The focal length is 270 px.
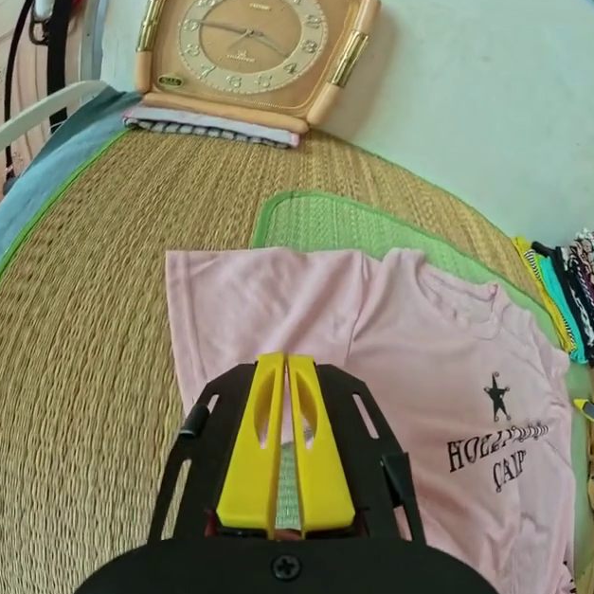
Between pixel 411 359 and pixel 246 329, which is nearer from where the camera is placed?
pixel 246 329

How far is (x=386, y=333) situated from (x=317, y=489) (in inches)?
8.97

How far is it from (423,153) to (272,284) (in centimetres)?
56.5

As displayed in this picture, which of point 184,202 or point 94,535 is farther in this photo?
point 184,202

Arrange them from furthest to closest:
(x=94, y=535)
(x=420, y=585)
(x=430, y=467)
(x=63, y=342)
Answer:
(x=430, y=467) > (x=63, y=342) > (x=94, y=535) > (x=420, y=585)

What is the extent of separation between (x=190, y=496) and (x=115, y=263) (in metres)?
0.231

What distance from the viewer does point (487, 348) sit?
32.6 centimetres

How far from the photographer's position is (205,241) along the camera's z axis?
10.34 inches

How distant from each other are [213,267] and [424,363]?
0.779 feet

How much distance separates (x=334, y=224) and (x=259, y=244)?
0.386 feet

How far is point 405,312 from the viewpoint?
298 millimetres

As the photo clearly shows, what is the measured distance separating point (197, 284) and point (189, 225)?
0.080m

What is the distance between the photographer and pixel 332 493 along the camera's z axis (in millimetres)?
56

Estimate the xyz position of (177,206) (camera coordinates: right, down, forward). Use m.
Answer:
(-0.131, -0.108, 0.283)

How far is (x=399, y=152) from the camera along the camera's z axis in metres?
0.573

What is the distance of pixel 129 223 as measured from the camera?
248mm

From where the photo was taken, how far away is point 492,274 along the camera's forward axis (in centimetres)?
47.3

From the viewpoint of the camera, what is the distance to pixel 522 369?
34.0cm

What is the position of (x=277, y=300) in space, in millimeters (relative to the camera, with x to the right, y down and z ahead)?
(-18, 3, 244)

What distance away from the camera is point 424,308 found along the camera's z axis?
1.034 ft

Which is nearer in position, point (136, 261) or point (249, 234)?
point (136, 261)

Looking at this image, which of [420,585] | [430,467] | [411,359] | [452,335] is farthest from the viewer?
[452,335]

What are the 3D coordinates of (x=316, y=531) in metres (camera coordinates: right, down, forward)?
(0.006, 0.057, 0.048)
